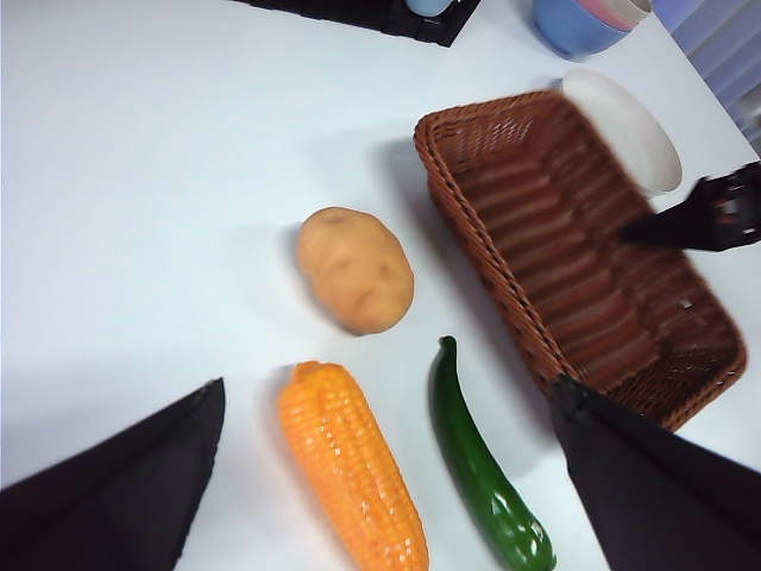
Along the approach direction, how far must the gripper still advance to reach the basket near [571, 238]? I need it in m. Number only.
0.378

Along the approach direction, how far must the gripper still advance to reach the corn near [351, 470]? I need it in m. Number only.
0.114

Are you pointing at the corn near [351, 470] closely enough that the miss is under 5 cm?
No

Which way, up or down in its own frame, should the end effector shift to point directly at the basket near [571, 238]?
down

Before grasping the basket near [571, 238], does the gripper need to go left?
No

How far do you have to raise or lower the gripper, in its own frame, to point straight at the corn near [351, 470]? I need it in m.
0.116 down

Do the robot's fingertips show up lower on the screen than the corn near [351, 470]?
No

